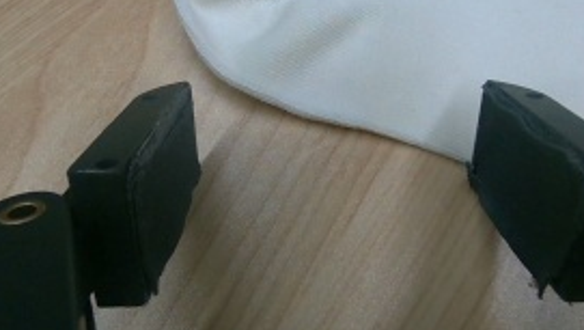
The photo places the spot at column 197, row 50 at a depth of 12 cm.
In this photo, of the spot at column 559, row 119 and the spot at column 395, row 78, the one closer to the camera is the spot at column 559, row 119.
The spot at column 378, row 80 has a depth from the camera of 11 cm.
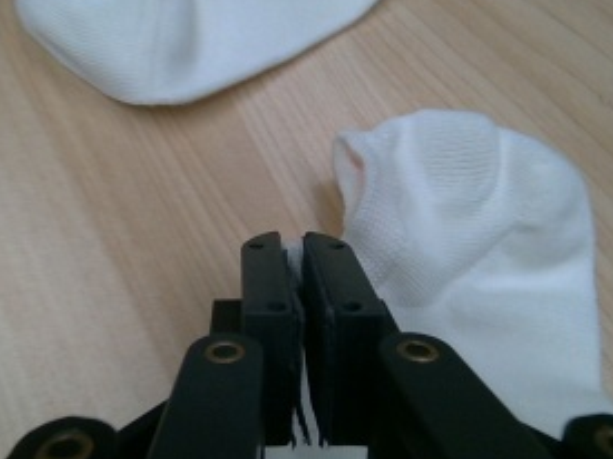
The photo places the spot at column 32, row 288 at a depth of 11 cm.
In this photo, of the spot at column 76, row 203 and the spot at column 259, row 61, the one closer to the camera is the spot at column 76, row 203.
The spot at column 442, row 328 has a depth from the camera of 10 cm.
